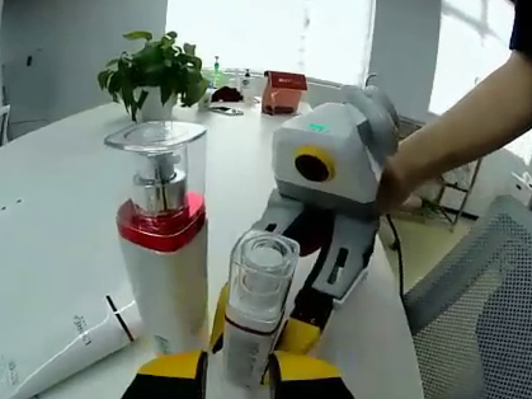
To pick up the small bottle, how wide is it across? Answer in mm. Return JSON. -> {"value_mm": 28}
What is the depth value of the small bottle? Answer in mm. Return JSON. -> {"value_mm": 121}
